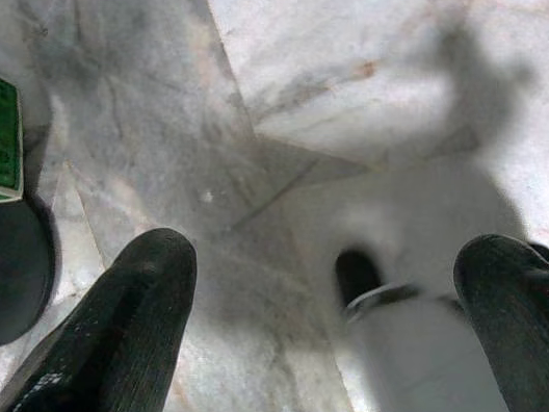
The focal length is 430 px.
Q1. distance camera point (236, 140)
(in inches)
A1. 26.3 in.

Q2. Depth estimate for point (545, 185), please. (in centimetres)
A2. 59.6 cm.

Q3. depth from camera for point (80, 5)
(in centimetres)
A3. 71.1 cm.

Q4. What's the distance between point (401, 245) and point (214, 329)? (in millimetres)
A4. 319 mm.

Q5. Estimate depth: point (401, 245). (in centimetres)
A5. 62.0 cm.

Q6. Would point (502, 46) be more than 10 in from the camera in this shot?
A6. Yes.

